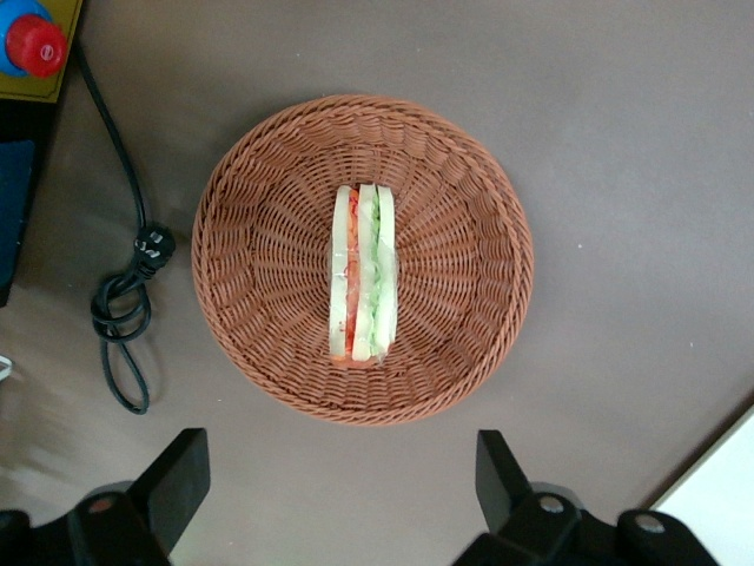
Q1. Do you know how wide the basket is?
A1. Best guess: 29.1 cm.

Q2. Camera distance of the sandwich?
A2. Roughly 35.5 cm.

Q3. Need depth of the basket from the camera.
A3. About 39.2 cm from the camera.

